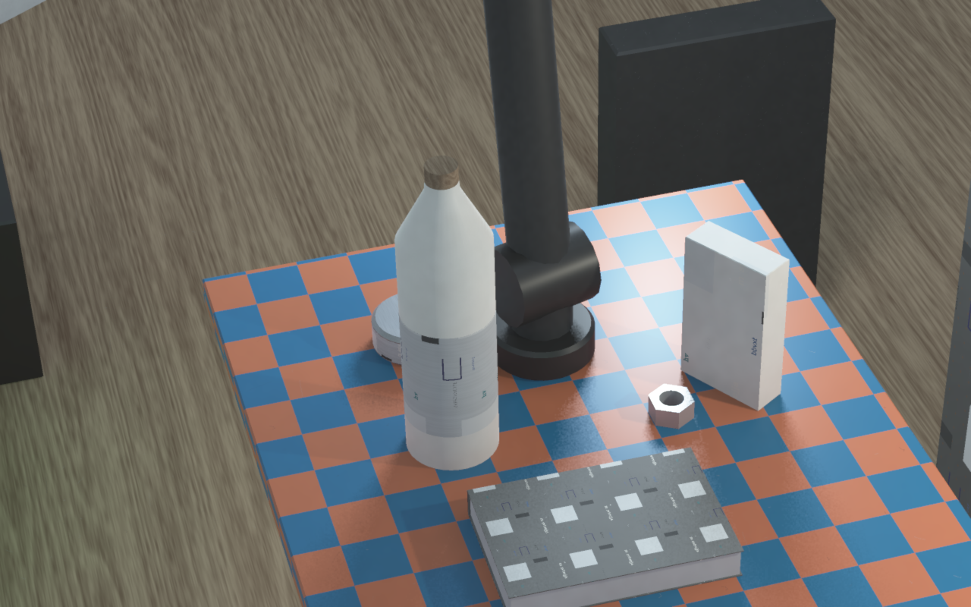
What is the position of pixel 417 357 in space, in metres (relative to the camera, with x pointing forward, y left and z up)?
(2.116, 0.061, -0.049)

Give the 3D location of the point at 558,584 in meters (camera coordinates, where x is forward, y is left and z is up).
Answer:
(2.017, -0.063, -0.241)

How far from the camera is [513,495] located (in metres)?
2.111

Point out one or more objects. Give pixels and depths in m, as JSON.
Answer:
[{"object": "bottle", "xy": [447, 324], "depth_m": 2.082}, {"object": "book", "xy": [604, 533], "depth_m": 2.068}]

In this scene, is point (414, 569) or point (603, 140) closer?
point (414, 569)

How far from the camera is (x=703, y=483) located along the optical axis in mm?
2117

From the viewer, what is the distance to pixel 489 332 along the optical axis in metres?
2.115

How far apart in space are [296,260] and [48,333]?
1.449 feet

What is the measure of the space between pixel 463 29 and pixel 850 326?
1173 mm

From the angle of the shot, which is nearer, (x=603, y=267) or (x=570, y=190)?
(x=603, y=267)

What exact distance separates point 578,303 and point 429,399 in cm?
25.2

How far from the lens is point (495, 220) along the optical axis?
161.92 inches

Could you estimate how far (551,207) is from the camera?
7.226 ft

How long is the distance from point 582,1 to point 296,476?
2673 millimetres

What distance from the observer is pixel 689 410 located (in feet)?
7.298

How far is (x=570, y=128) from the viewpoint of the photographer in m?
4.342

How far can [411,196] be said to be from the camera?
4177 mm

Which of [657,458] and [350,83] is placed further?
[350,83]
